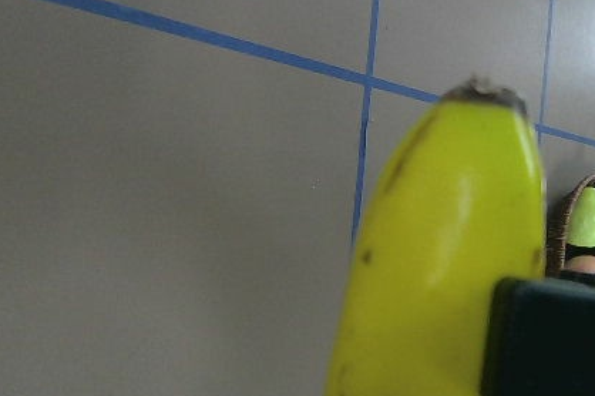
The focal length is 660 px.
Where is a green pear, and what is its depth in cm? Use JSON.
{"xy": [587, 231], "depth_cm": 95.0}
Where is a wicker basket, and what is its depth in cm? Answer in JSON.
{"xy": [558, 249], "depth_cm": 95.4}
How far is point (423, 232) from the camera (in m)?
0.121
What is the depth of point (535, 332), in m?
0.102
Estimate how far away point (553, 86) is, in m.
0.967
